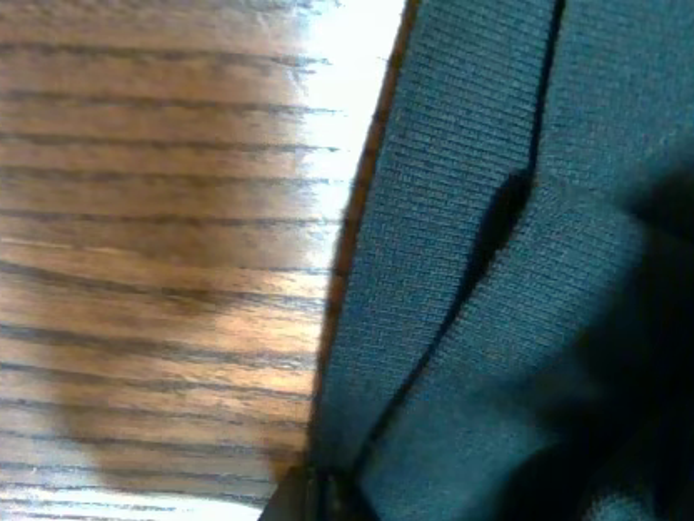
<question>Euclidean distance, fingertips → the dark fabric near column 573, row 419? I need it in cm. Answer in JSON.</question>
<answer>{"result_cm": 4.5}</answer>
